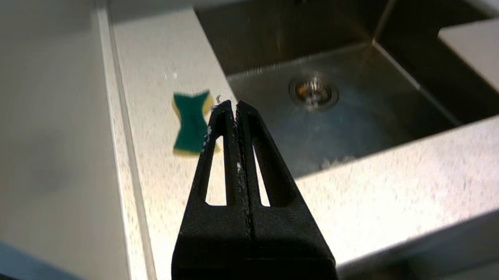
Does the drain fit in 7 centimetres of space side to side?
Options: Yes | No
No
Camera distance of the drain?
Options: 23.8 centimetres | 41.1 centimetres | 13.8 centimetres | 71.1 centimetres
71.1 centimetres
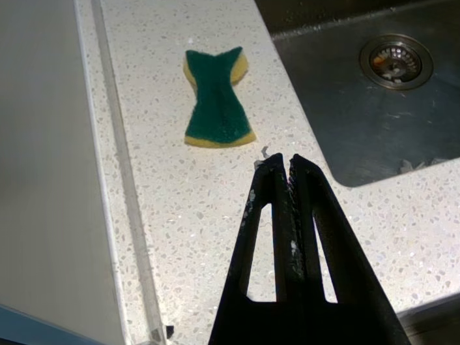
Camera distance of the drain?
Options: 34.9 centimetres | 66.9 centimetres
66.9 centimetres
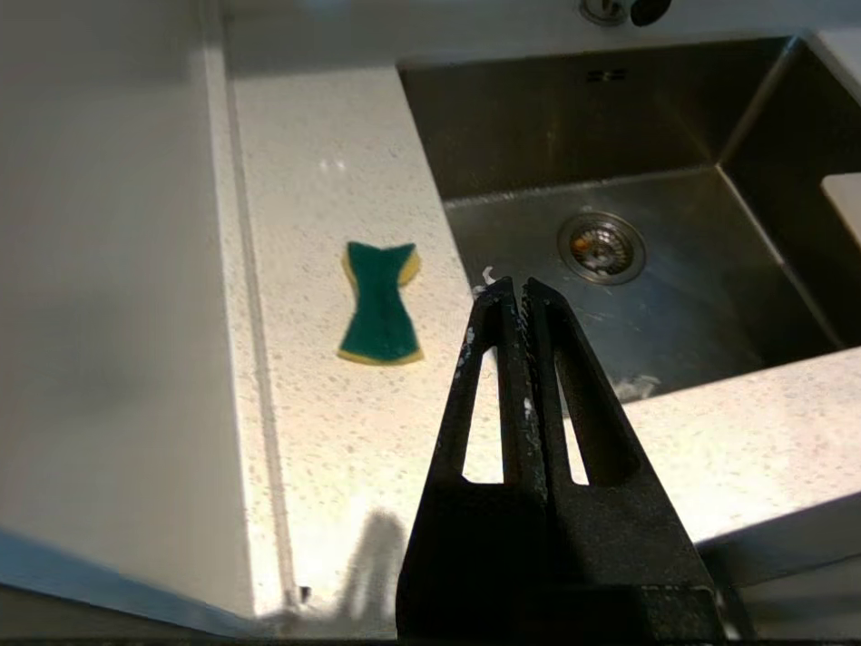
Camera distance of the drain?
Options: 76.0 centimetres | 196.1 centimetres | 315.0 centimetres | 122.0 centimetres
76.0 centimetres
